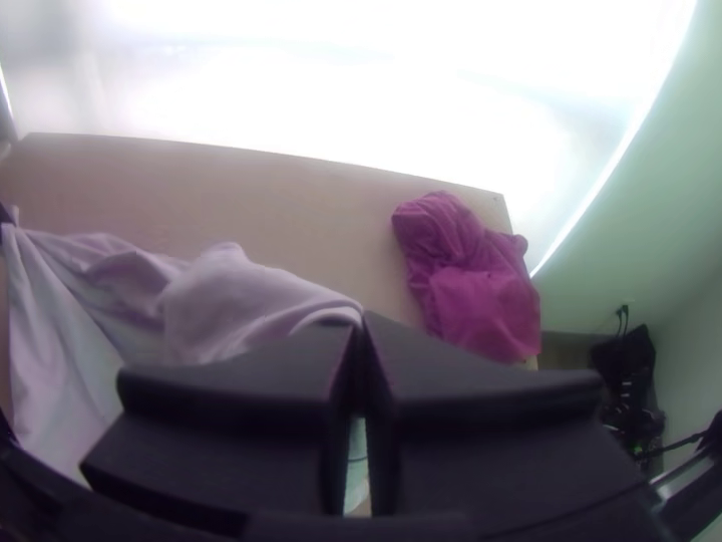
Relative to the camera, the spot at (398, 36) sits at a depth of 520 millimetres.
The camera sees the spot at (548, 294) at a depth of 1083 millimetres.
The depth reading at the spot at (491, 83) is 563 millimetres.
